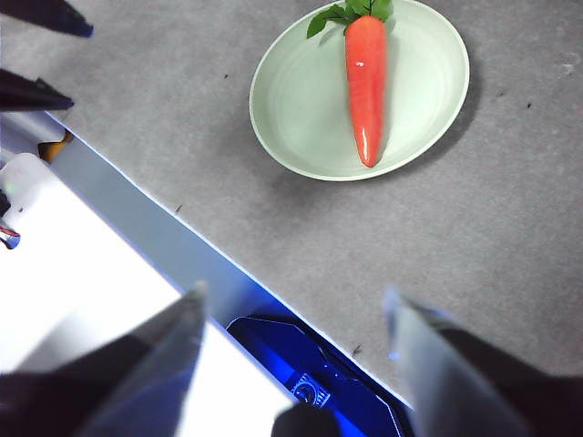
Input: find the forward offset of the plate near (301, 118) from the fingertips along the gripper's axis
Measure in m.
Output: 0.294
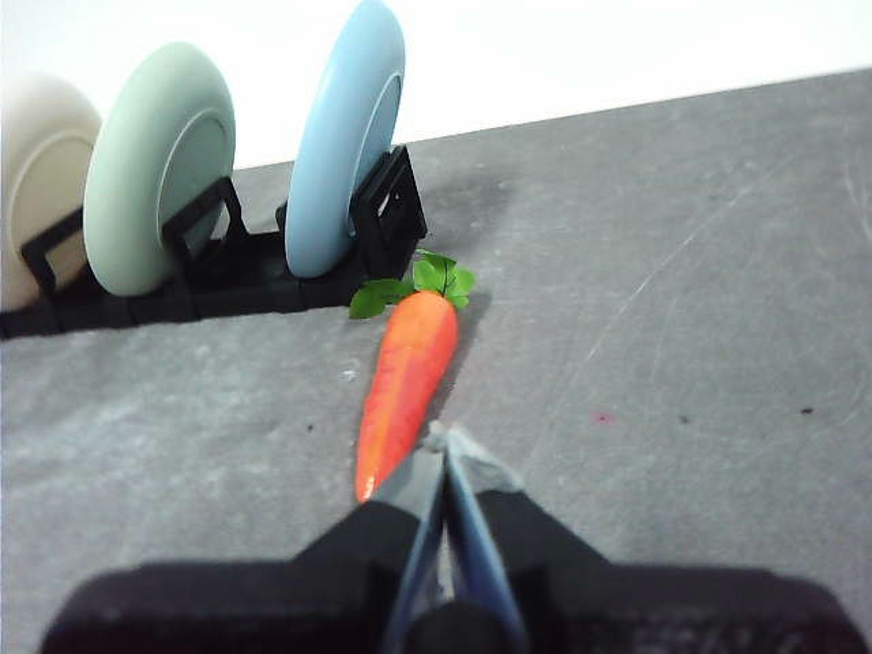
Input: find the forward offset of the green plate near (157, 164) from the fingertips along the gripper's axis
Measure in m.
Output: 0.302
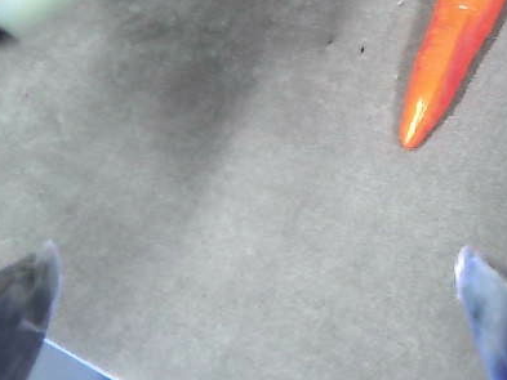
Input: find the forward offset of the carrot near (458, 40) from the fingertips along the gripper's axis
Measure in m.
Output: 0.229
